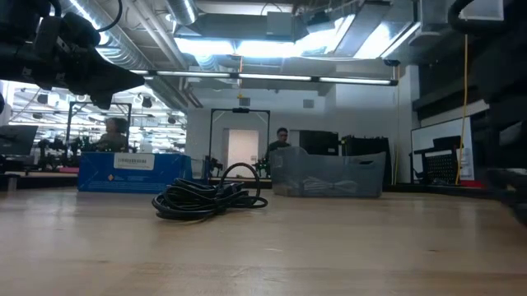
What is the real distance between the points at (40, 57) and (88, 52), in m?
0.072
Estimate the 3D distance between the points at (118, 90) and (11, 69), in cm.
13.3
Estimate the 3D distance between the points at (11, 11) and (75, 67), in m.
0.118
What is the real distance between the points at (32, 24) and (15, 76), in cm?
8.1
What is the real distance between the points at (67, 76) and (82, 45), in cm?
6.6
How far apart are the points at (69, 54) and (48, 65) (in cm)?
3.6
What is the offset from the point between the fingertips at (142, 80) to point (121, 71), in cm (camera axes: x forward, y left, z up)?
-1.5, 2.5, 1.0
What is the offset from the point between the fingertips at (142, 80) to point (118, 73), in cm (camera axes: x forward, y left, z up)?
-1.7, 2.9, 0.5
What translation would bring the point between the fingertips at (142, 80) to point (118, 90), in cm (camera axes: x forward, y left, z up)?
0.1, 3.8, -1.6
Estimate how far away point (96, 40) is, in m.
0.438
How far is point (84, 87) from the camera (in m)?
0.412
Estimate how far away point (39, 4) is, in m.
0.396
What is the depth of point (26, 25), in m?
0.383
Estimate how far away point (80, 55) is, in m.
0.373
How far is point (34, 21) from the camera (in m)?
0.391
